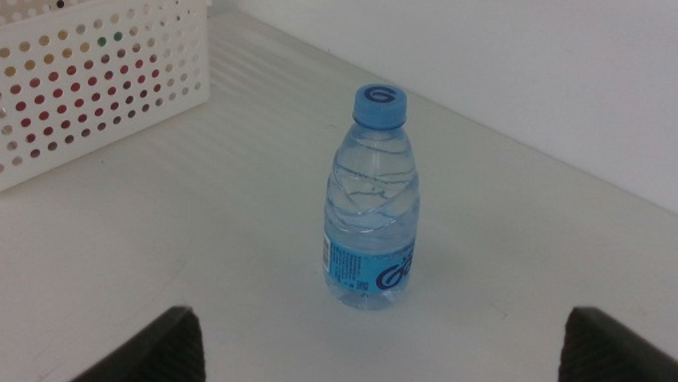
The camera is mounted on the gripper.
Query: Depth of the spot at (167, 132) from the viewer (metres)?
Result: The estimated depth of the spot at (167, 132) from the camera is 0.600 metres.
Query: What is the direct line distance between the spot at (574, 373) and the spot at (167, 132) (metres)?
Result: From the spot at (574, 373) to the spot at (167, 132) it is 0.541 metres.
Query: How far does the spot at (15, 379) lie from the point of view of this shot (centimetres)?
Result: From the viewpoint of this photo, the spot at (15, 379) is 37.4 centimetres away.
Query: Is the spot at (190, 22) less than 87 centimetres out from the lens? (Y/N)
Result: Y
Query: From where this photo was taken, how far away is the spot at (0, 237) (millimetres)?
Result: The spot at (0, 237) has a depth from the camera of 473 millimetres.
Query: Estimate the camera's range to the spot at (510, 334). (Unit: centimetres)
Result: In this image, the depth of the spot at (510, 334) is roughly 42.3 centimetres.
